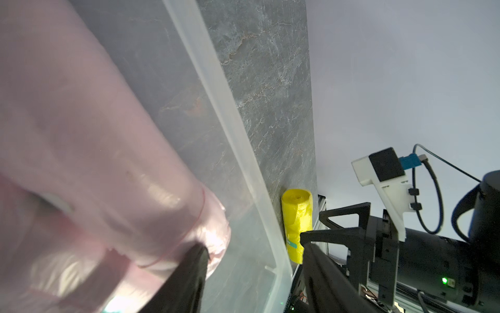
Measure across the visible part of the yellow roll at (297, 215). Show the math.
Real size ≈ 13.1 cm
Edges: (296, 189), (301, 263)
Size in the image = sqrt((301 - 296)^2 + (263 - 189)^2) = 74 px
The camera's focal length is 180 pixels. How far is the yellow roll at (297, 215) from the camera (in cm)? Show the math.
Depth = focal length * real size / size in the image = 180 * 13.1 / 74 = 31.9 cm
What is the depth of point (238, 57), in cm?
19.4
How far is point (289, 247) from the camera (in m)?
0.327
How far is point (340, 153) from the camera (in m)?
0.456
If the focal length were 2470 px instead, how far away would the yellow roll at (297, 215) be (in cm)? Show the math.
Depth = focal length * real size / size in the image = 2470 * 13.1 / 74 = 437.3 cm
